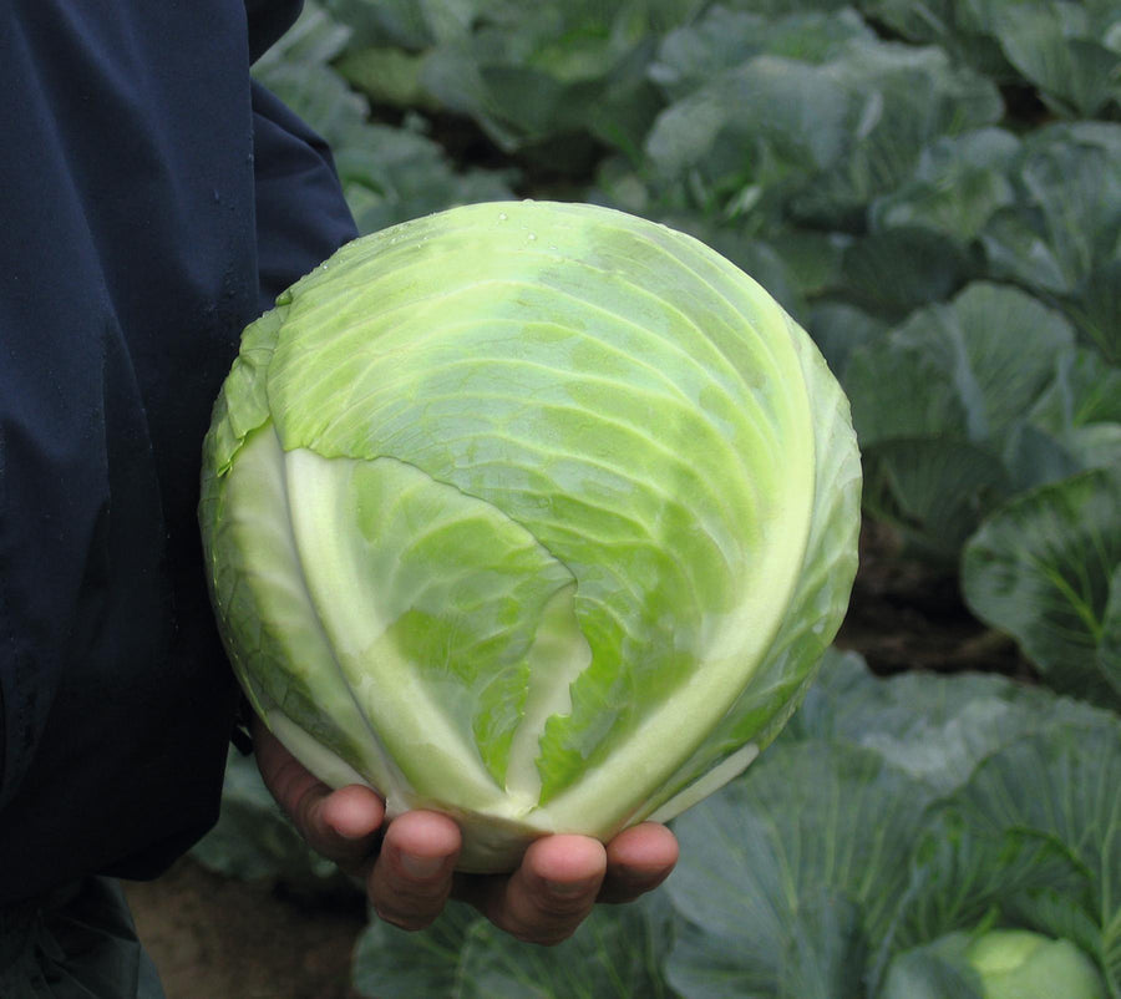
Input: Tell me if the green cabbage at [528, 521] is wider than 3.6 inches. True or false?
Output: True.
